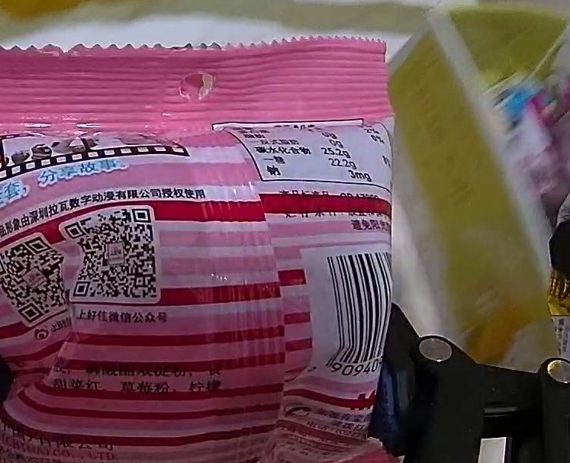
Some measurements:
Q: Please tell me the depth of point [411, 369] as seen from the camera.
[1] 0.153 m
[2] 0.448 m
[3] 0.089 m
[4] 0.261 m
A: [3] 0.089 m
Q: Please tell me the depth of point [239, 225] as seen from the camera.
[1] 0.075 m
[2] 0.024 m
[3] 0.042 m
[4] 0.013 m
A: [1] 0.075 m
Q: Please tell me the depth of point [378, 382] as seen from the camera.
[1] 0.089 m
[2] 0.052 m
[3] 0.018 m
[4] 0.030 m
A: [1] 0.089 m
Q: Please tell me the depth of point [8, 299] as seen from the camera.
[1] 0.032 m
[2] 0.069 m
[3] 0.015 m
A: [2] 0.069 m
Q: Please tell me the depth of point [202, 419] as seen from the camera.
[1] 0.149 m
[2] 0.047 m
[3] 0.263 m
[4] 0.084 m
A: [4] 0.084 m
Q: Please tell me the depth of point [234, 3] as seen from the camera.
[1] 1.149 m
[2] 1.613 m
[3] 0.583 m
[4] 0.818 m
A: [3] 0.583 m
